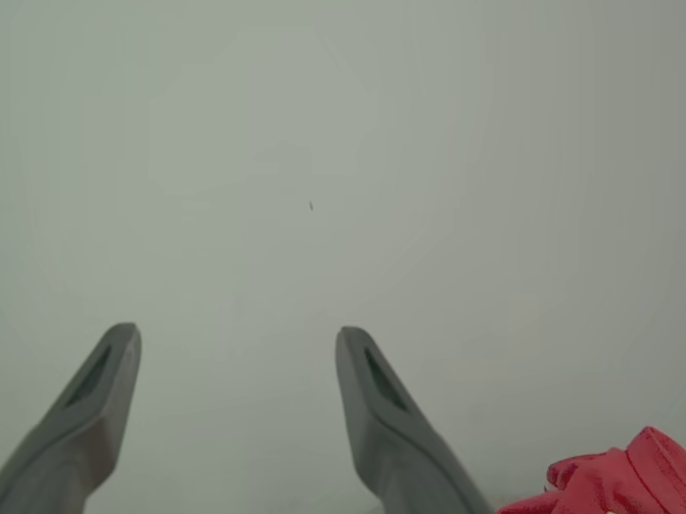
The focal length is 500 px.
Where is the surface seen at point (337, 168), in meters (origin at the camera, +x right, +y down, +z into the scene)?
(-0.009, -0.090, 0.525)

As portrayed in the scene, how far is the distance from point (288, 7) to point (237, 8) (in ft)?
0.160

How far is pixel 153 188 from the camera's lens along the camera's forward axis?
52.2 cm

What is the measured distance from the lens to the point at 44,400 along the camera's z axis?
575 mm

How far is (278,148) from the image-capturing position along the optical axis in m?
0.518

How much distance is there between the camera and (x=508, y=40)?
0.505 metres

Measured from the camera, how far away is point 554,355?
0.579 m

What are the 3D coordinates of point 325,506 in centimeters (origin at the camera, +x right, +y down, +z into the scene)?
(-2.2, 32.0, 62.1)

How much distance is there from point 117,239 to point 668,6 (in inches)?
22.37

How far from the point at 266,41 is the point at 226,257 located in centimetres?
21.8

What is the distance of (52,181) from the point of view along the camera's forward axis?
515 mm

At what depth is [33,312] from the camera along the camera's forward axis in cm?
54.8

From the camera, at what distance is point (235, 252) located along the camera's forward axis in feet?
1.775

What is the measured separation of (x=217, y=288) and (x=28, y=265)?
0.758 feet

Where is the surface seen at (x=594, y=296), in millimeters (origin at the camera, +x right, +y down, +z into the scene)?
(252, 43, 564)

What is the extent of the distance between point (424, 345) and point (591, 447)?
22.7 cm

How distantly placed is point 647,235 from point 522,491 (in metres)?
0.317

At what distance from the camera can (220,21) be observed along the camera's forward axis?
0.489m
